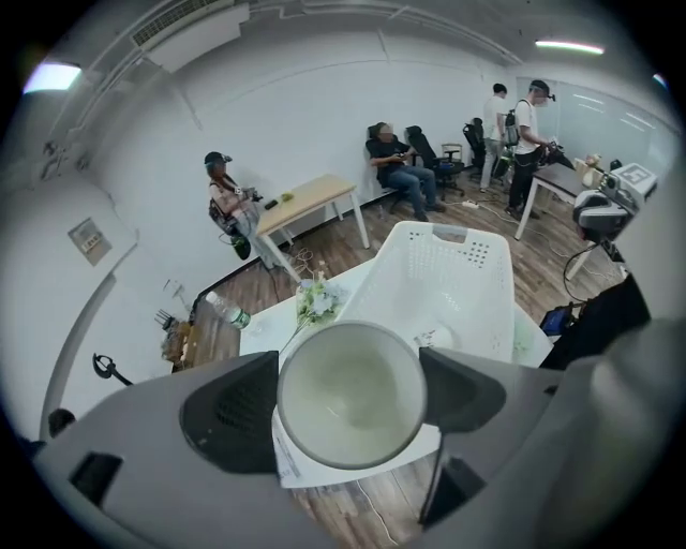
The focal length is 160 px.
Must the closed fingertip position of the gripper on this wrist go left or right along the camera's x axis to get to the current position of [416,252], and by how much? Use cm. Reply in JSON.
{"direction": "right", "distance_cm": 18.1}

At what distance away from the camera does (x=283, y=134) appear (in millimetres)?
1555

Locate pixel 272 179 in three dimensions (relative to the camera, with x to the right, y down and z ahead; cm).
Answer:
(-97.7, -124.6, 185.3)

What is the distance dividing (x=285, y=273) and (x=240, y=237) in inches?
28.25

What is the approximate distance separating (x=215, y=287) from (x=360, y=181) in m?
2.976

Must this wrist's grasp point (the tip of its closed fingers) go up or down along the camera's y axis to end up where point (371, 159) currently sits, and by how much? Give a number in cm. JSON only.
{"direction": "up", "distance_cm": 154.5}

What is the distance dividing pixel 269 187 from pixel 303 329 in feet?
6.966

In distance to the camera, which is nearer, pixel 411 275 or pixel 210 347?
pixel 411 275

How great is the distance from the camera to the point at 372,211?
2.461 m

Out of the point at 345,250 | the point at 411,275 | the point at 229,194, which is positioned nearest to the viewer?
the point at 411,275

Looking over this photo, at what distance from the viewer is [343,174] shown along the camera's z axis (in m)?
2.148

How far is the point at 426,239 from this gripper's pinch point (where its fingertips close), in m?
0.358

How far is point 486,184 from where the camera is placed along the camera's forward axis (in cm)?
206.4

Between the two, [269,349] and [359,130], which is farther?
[359,130]

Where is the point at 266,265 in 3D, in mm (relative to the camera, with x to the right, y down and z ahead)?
(-1151, -125, 2175)

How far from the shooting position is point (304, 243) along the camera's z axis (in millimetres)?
2356

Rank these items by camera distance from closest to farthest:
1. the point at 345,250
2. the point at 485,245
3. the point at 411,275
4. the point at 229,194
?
the point at 485,245
the point at 411,275
the point at 229,194
the point at 345,250

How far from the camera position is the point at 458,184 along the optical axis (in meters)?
2.371

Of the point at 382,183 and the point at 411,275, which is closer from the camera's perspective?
the point at 411,275

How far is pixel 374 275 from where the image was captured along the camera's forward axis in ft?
1.059

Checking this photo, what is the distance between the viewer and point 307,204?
136.6 cm

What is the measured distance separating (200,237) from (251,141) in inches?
58.60

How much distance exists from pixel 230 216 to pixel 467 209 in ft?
9.851

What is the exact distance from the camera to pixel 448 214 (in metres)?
1.930

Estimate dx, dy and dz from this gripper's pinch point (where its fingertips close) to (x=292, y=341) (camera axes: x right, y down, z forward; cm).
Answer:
(-18.7, 16.7, 38.3)

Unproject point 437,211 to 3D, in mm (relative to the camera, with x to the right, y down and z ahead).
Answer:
(1277, -879, 2032)

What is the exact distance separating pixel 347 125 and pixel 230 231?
2.002 m
